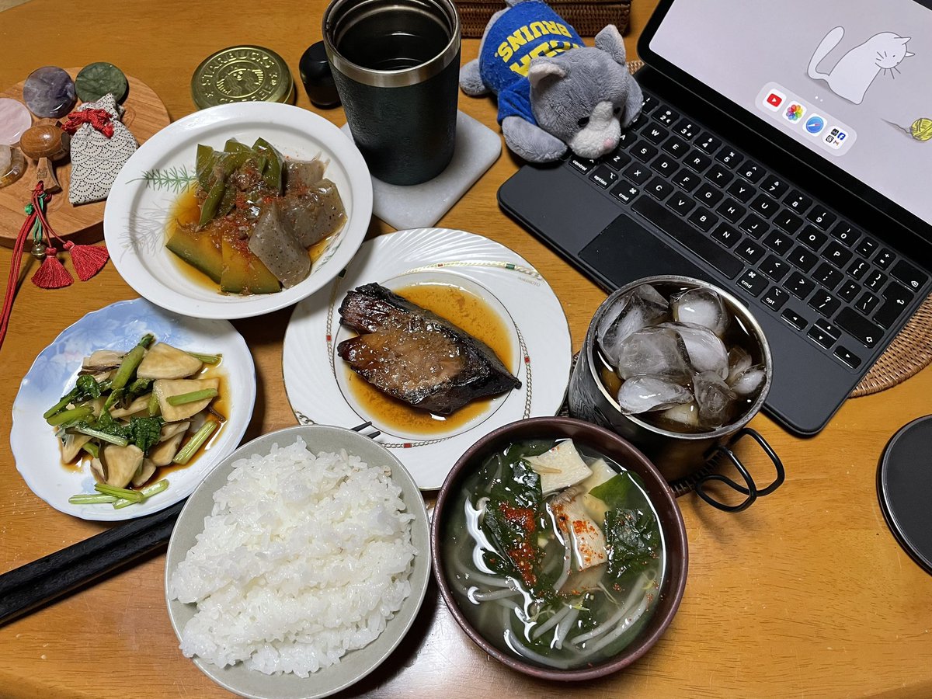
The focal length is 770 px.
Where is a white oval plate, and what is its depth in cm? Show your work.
Location: (439, 267)
Endpoints: (283, 363), (565, 321)
Size in pixels = √((565 − 283)² + (363 − 321)²) = 285 px
True size ≈ 19.3 cm
Depth = focal length × true size / size in pixels = 770 × 19.3 / 285 = 52.1 cm
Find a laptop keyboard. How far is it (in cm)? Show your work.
Location: (759, 232)
Endpoints: (621, 140), (895, 321)
Size in pixels = √((895 − 621)² + (321 − 140)²) = 328 px
True size ≈ 22.9 cm
Depth = focal length × true size / size in pixels = 770 × 22.9 / 328 = 53.8 cm
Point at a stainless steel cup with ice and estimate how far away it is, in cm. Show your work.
Location: (653, 359)
Endpoints: (610, 294), (759, 494)
Size in pixels = √((759 − 610)² + (494 − 294)²) = 249 px
True size ≈ 13.5 cm
Depth = focal length × true size / size in pixels = 770 × 13.5 / 249 = 41.7 cm
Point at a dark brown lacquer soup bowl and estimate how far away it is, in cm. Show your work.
Location: (576, 585)
Endpoints: (467, 449), (645, 652)
Size in pixels = √((645 − 467)² + (652 − 449)²) = 270 px
True size ≈ 14.7 cm
Depth = focal length × true size / size in pixels = 770 × 14.7 / 270 = 41.9 cm
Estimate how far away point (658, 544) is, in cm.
42.0
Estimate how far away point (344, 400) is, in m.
0.504
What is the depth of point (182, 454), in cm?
49.5
